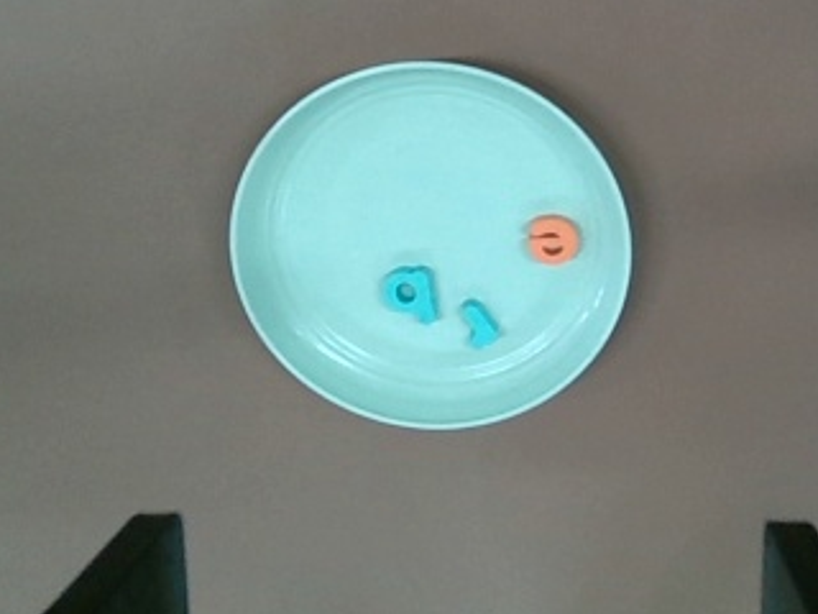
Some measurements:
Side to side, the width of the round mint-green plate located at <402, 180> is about 20 centimeters.
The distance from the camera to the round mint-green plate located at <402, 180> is 50 centimeters.
